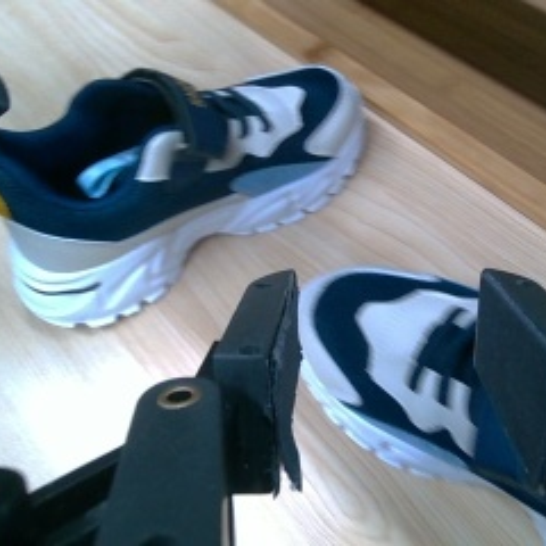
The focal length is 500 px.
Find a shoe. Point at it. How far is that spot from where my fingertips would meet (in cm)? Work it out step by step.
Where the fingertips would meet: at (386, 301), depth: about 11.2 cm
Shoe: at (169, 164), depth: about 23.2 cm
Forward = object depth - fingertip depth = 23.2 - 11.2 = 12.0 cm
Right of the fingertips: about -9.2 cm
Down from the fingertips: about -5.7 cm
Total distance = sqrt(forward^2 + right^2 + down^2) = sqrt(12.0^2 + (-9.2)^2 + (-5.7)^2) = 16.2 cm
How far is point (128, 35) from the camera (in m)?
0.403
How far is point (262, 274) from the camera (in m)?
0.293
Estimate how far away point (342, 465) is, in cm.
24.1
